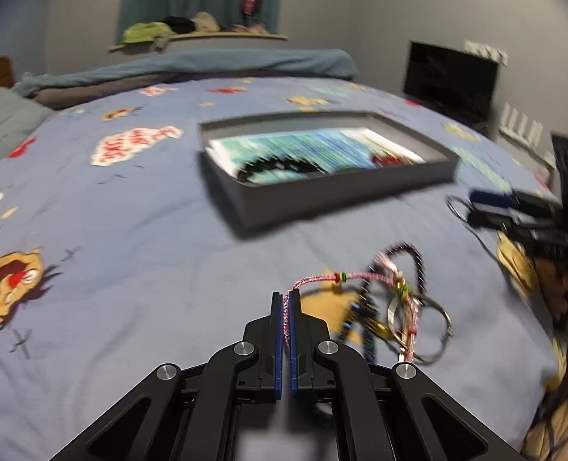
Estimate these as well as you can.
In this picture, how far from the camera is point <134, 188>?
Looks like 22.1 cm.
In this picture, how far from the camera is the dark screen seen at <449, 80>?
Looks like 111.1 cm.
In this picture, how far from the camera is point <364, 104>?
Looks like 62.7 cm.
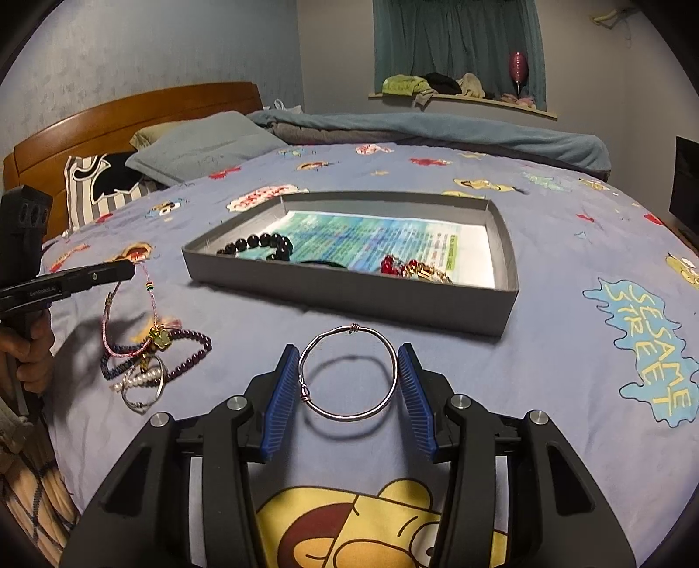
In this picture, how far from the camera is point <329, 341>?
Looks like 16.1 cm.
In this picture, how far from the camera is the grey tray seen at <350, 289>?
Looks like 17.0 cm.
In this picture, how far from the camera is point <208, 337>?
Looks like 17.2 cm.
